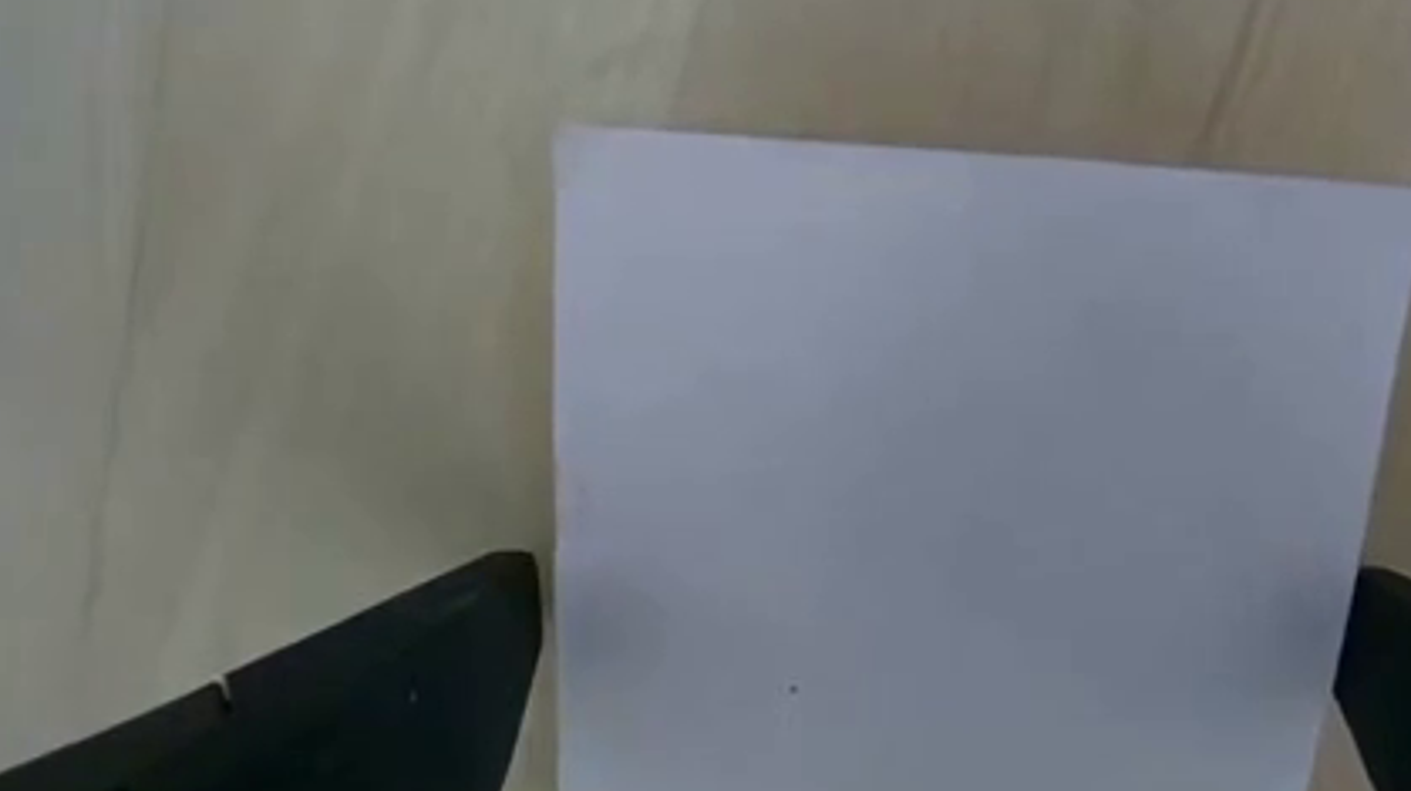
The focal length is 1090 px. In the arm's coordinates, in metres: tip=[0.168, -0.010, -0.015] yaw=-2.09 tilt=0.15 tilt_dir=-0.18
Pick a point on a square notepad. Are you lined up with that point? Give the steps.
Square notepad: pixel (968, 516)
Going straight down, the gripper lands at: (939, 618)
Error right in the image ≈ 0.003 m
Error up in the image ≈ 0.011 m
Image right, in the arm's axes = (cos(yaw), sin(yaw)) = (cos(-2.09), sin(-2.09)) = (-0.496, -0.868)
Image up, in the arm's axes = (-sin(yaw), cos(yaw)) = (0.868, -0.496)
Move = error right × image right + error up × image up = 0.003 × (-0.496, -0.868) + 0.011 × (0.868, -0.496) = (0.008, -0.008) m
Target = tip + move = (0.168, -0.010) + (0.008, -0.008) = (0.176, -0.018) m
Distance to move = √(0.008² + (-0.008)²) = 0.011 m
Lined up (within 0.02 m)? 0.011 < 0.02, so yes
